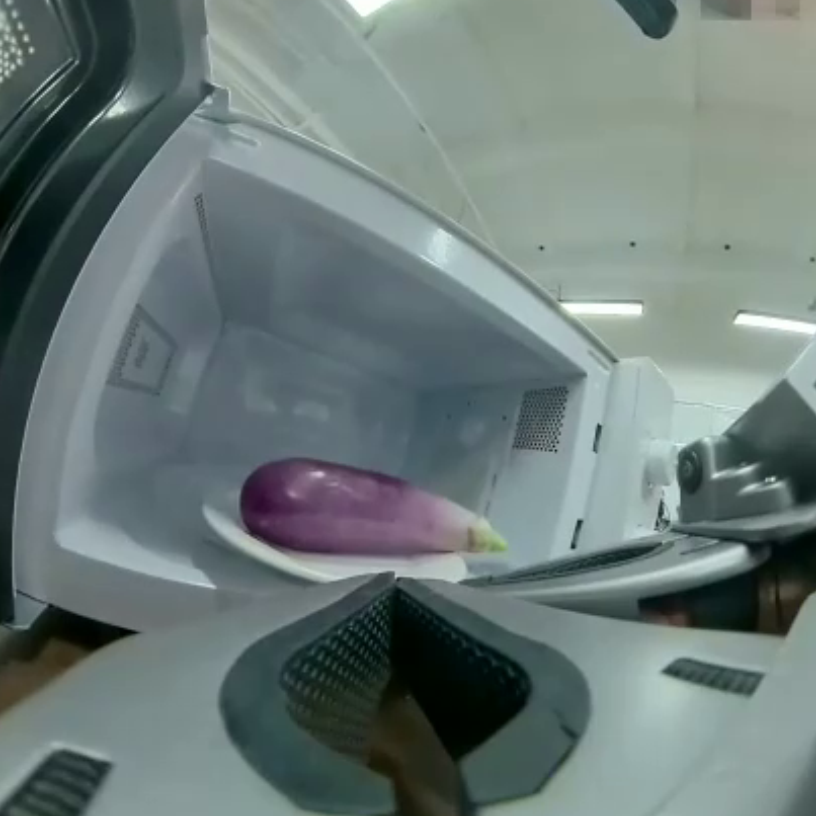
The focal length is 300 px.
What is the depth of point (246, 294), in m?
0.242
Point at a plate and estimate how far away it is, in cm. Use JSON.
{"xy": [347, 567], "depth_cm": 13.5}
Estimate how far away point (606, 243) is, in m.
2.777
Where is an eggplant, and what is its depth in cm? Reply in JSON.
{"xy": [302, 505], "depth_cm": 13.8}
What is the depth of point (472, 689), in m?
0.063
